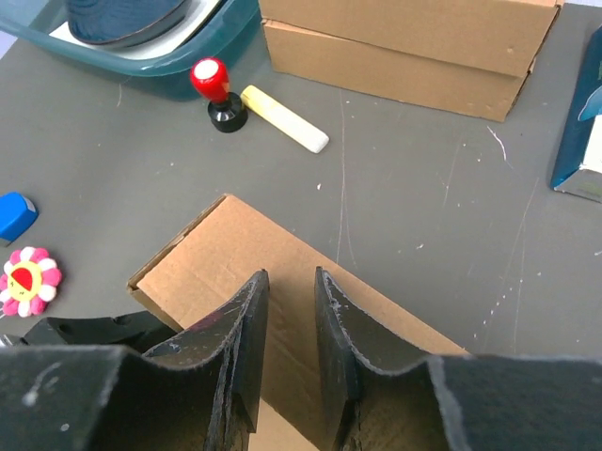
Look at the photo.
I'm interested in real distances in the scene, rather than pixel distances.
Kindly provide the distance between the spot at pixel (319, 307) and the spot at pixel (241, 295).
The distance from the spot at pixel (319, 307) to the spot at pixel (241, 295) is 3 cm.

Kindly provide the distance between the spot at pixel (70, 76) and the spot at pixel (406, 245).
The distance from the spot at pixel (70, 76) to the spot at pixel (406, 245) is 49 cm.

Kindly provide the distance between the spot at pixel (264, 132) and the spot at pixel (430, 75).
The distance from the spot at pixel (264, 132) to the spot at pixel (430, 75) is 18 cm.

How much distance separates the camera from the spot at pixel (241, 295)?
The camera's distance to the spot at pixel (241, 295) comes out to 11 cm.

How far from the camera would you say the spot at pixel (70, 76) is?
The camera is separated from the spot at pixel (70, 76) by 49 cm.

Am I right that the spot at pixel (319, 307) is closer to the camera than the spot at pixel (406, 245), or not? (Y/N)
Y

Where along the depth axis is the spot at pixel (430, 75), counting from the camera?
The spot at pixel (430, 75) appears at a camera distance of 35 cm.

